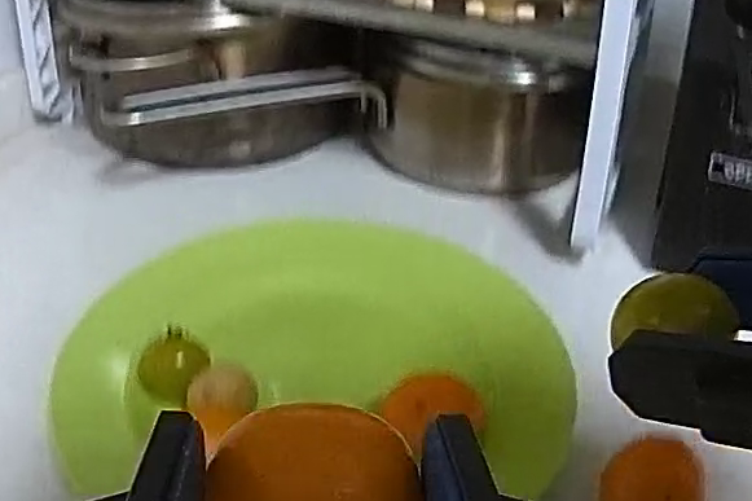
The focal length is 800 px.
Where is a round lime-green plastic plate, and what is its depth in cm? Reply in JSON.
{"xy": [331, 310], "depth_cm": 38.6}
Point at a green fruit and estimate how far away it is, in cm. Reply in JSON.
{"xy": [684, 303], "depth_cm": 15.1}
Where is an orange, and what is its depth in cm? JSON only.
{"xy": [647, 489], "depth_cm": 25.5}
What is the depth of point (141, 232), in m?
0.46
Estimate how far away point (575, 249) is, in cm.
43.2
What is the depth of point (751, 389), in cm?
11.9
